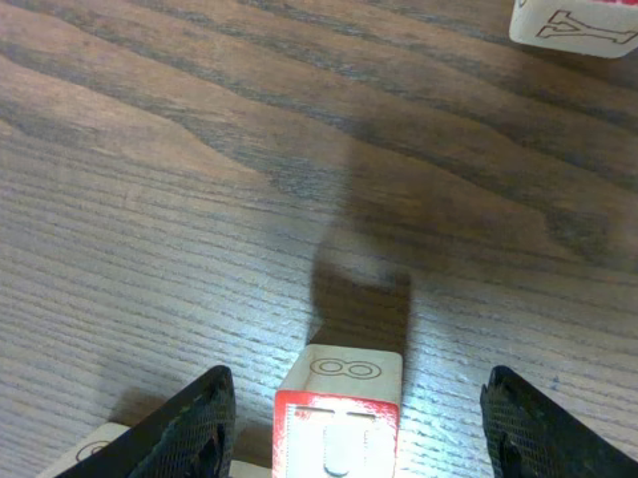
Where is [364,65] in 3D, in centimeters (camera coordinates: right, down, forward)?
(1.3, -4.8, 11.9)

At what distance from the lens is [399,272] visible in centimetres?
12.4

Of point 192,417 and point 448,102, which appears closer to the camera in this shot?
point 192,417

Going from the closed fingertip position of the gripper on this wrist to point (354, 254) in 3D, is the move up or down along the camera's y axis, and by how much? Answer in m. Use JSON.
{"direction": "up", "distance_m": 0.029}

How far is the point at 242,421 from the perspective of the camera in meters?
0.141

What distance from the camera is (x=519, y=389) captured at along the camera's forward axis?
0.078 m

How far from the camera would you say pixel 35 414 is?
158 mm

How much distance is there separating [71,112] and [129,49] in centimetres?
2.7

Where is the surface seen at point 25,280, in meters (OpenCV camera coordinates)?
(-0.097, 0.014, 0.151)

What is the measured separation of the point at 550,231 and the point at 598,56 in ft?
0.154

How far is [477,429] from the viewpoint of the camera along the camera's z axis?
0.125m

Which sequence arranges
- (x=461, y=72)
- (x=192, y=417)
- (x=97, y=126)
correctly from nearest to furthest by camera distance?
(x=192, y=417), (x=461, y=72), (x=97, y=126)

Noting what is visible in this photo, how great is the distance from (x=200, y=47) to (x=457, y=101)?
0.076 metres

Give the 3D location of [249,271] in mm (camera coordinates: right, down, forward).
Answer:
(-21, 10, 134)

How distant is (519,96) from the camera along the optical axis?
4.36 inches

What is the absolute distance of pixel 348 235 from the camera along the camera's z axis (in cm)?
12.6

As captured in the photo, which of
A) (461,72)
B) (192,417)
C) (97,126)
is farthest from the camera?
(97,126)

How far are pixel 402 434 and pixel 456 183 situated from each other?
0.255 feet

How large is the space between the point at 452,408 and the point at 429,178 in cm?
6.9

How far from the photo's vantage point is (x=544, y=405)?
0.235ft

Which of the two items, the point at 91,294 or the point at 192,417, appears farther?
the point at 91,294

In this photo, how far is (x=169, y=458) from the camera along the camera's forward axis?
0.070 m

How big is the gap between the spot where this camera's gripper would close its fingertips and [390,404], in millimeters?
11

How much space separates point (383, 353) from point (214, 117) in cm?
8.5

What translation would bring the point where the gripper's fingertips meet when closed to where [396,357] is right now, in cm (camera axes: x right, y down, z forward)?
(1.5, 0.1, 2.9)

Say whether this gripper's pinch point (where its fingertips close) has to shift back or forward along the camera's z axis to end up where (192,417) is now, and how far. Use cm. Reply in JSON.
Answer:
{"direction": "back", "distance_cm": 1.7}
